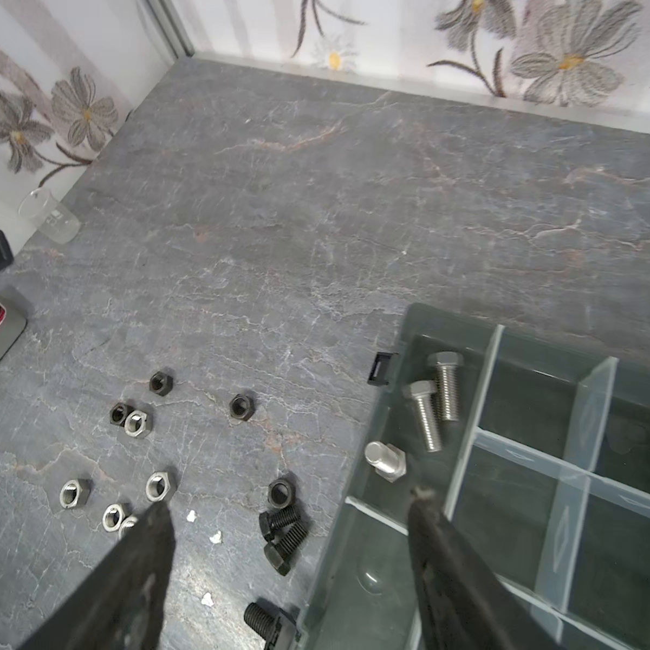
the silver nut at pixel (157,486) observed depth: 338 mm
range to the black nut at pixel (240,407) from gripper tips: 254 mm
required lateral move for the silver nut at pixel (157,486): left
the silver hex bolt at pixel (421,389) left/right of gripper: right
